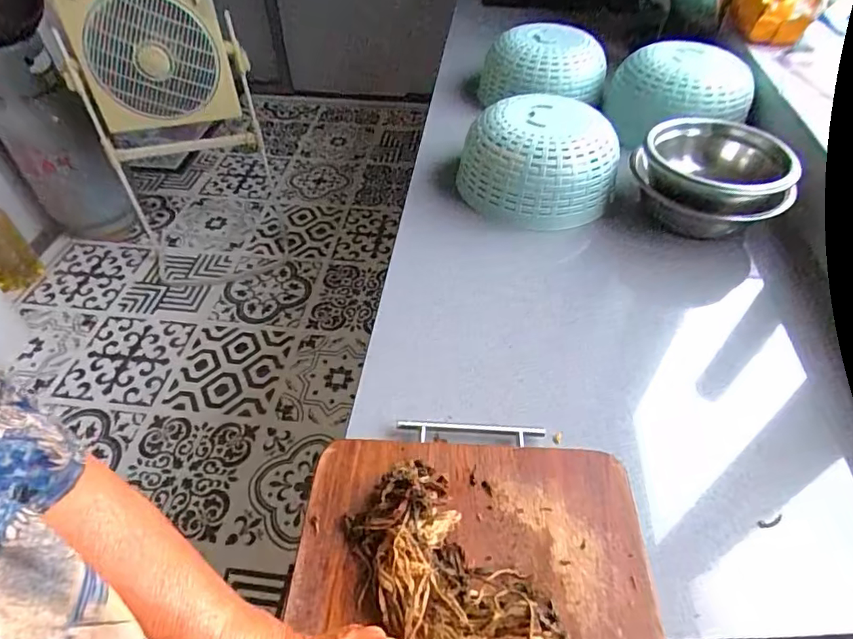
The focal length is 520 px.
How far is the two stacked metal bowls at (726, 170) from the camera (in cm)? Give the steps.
Edges: (630, 169), (802, 169)
Actual size ~ 24.1 cm
Size in pixels = 802 - 630 = 172 px
Distance = focal length * actual size / size in pixels = 520 * 24.1 / 172 = 72.9 cm
